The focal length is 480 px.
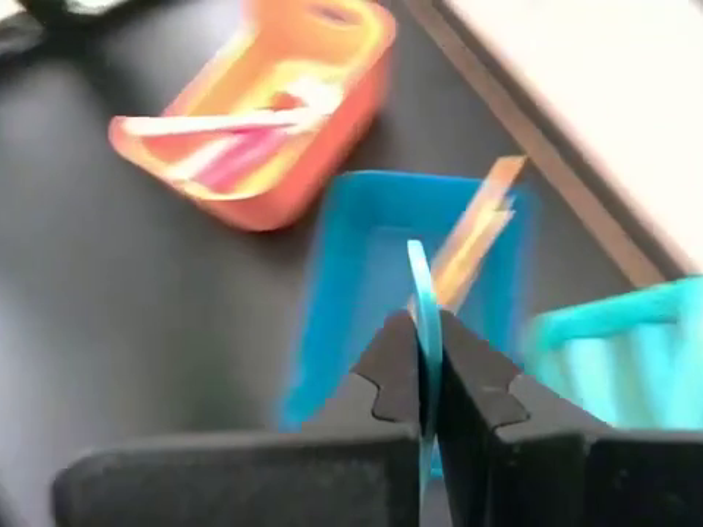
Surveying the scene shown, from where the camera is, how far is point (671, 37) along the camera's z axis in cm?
42.7

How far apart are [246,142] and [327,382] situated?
0.712ft

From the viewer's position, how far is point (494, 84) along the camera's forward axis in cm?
43.7

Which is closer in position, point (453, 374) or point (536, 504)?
point (536, 504)

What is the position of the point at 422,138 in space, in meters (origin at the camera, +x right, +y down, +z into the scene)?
(0.065, -0.114, 0.430)

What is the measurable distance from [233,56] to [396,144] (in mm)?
170

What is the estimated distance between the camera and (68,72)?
0.557 m

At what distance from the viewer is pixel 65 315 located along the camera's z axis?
1.368 ft

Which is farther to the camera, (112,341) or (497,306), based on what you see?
(112,341)

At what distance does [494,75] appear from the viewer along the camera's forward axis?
0.438 m

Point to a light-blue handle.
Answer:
[419,286]

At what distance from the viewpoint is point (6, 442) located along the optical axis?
1.239ft

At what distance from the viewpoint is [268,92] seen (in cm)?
47.3

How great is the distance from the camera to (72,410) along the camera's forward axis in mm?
379

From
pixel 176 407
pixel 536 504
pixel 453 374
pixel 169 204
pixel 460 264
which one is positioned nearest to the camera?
pixel 536 504

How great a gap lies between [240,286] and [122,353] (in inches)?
4.28

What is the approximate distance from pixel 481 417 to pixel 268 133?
0.394 m

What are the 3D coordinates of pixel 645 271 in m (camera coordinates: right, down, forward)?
(0.217, 0.006, 0.341)
